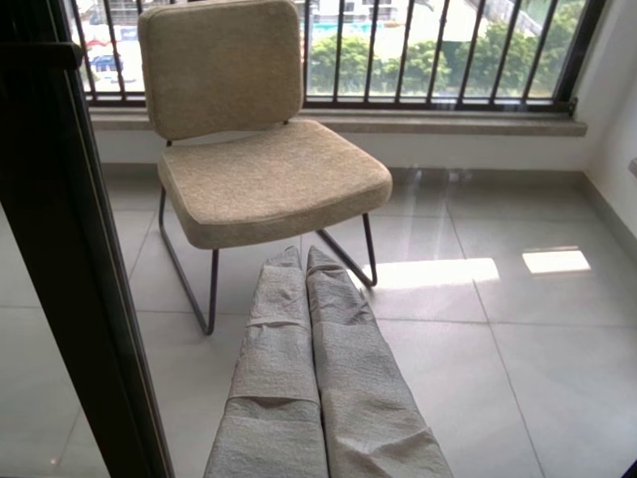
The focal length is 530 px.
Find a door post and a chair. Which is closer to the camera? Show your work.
Door post: pixel (55, 265), depth ≈ 63.0 cm
Chair: pixel (258, 152), depth ≈ 162.5 cm
Compare the depths: 63.0 < 162.5
Answer: door post
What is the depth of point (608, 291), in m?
1.660
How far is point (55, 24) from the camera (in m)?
0.436
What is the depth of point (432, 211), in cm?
197.9
